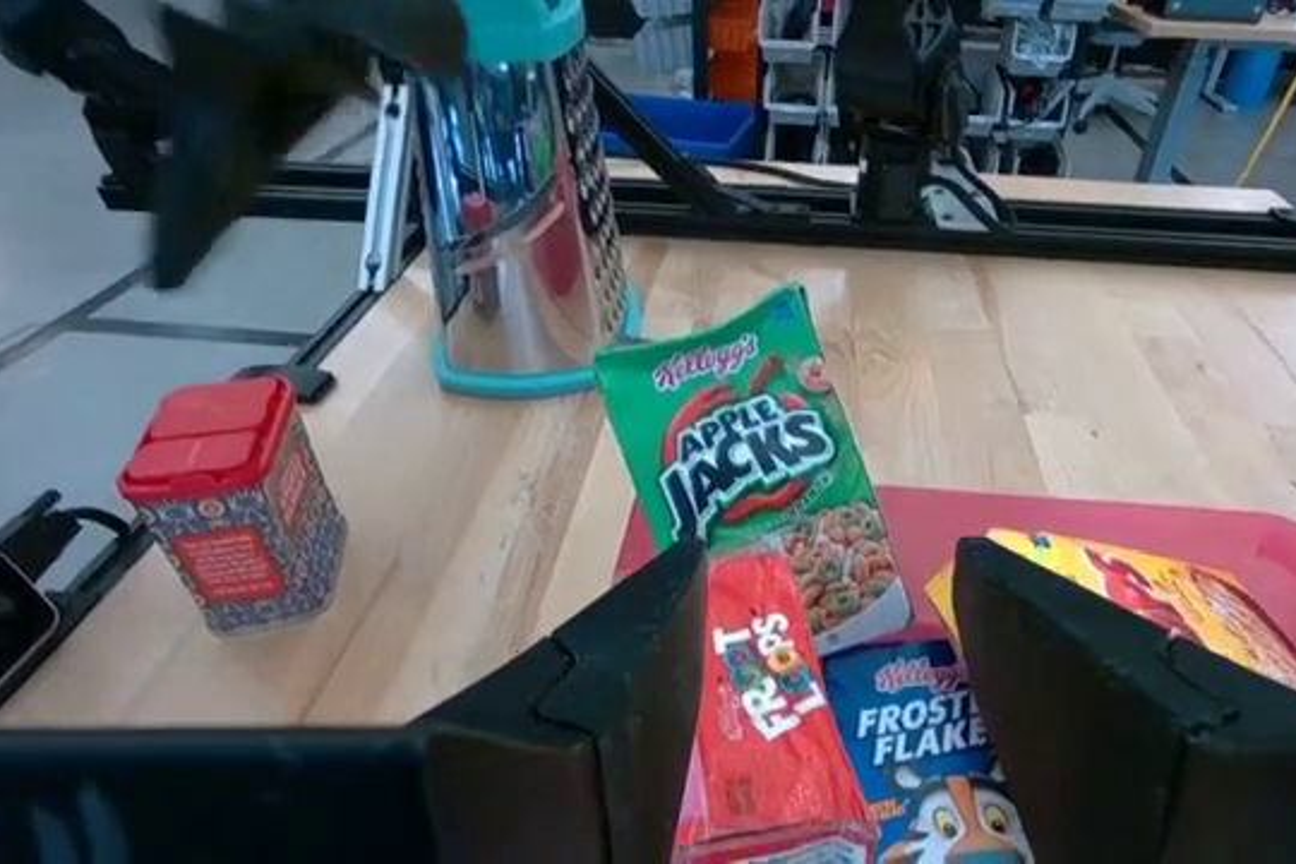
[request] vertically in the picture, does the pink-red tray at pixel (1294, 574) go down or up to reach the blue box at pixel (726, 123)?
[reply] up
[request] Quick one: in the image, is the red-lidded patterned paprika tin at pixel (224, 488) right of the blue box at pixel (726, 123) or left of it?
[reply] left
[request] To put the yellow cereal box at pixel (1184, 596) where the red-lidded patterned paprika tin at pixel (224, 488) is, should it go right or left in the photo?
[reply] left
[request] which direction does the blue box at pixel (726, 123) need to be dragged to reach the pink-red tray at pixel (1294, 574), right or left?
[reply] right
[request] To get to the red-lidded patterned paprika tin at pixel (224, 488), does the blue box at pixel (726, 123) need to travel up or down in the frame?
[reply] down
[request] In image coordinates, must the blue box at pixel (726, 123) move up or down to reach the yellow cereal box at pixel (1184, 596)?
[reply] down
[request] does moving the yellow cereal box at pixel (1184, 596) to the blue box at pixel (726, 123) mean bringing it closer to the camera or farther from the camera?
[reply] farther
